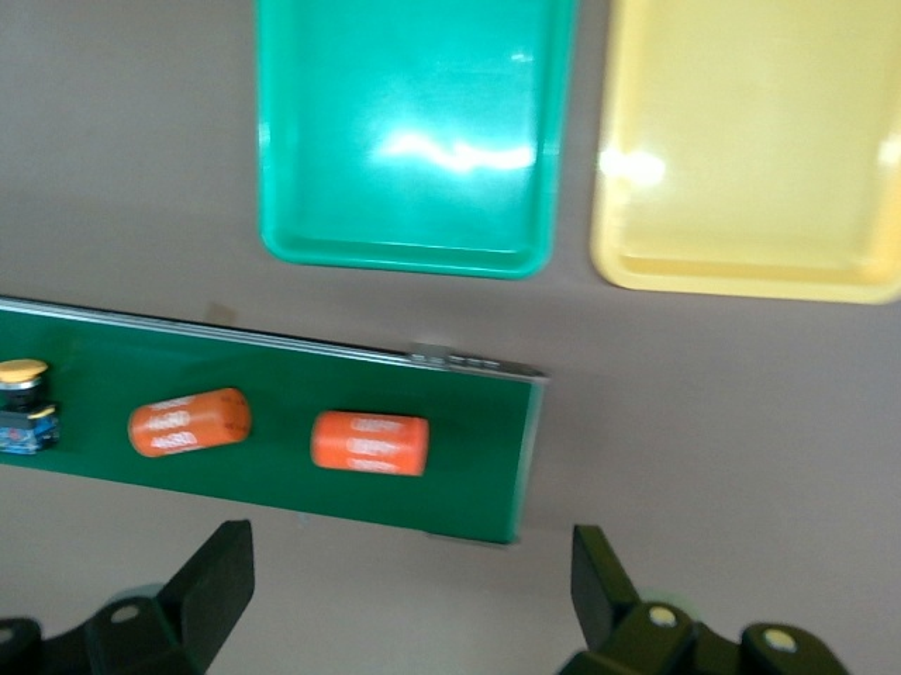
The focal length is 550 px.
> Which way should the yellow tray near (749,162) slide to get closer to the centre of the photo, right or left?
Left.
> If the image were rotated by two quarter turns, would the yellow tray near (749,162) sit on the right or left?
Left.
